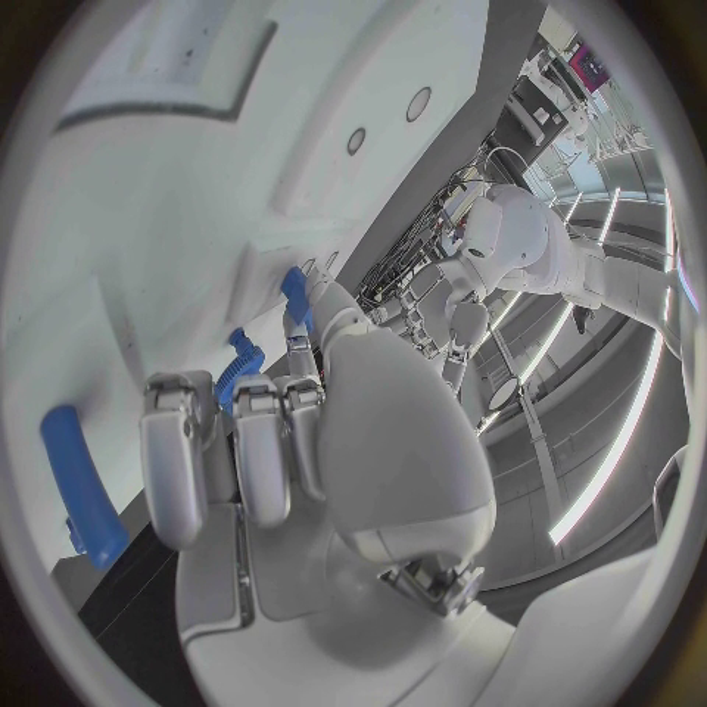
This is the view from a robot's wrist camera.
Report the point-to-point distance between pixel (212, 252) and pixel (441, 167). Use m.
About 0.367 m, straight-line.

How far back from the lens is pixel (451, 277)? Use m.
Roughly 0.222 m.

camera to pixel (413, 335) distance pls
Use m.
Maybe 0.259 m.

